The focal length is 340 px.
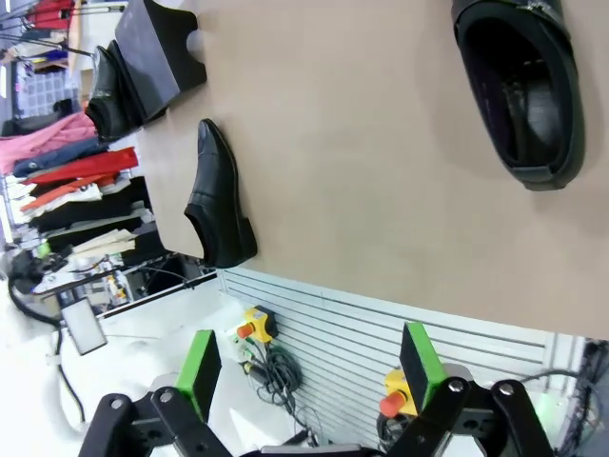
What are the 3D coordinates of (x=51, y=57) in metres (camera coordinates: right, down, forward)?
(-3.345, -2.331, 3.237)

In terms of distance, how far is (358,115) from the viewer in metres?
0.38

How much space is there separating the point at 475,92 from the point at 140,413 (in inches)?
9.88

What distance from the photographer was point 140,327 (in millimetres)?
1159

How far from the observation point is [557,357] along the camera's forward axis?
38.2 cm

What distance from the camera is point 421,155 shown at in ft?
1.10

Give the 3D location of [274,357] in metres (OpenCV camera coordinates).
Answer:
(-0.091, 0.364, 0.976)

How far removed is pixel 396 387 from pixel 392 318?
0.422 feet

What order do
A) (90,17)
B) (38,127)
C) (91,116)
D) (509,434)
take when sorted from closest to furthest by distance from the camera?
(509,434)
(91,116)
(38,127)
(90,17)

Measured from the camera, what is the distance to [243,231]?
609mm

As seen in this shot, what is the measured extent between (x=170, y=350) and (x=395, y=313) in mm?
634

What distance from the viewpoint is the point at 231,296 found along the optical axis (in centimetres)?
111.3

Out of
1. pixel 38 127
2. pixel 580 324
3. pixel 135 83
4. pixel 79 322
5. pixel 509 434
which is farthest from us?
pixel 38 127

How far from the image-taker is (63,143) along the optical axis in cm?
162.8

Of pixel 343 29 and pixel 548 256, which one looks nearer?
pixel 548 256

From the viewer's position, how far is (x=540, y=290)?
0.899 ft

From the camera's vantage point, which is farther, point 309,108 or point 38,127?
point 38,127

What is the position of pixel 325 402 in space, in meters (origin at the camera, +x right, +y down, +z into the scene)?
(0.057, 0.463, 0.877)

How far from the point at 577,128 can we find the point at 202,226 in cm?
54.0

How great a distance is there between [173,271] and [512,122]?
11.979ft

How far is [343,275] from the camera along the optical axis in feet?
1.57

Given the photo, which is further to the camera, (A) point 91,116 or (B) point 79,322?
(B) point 79,322
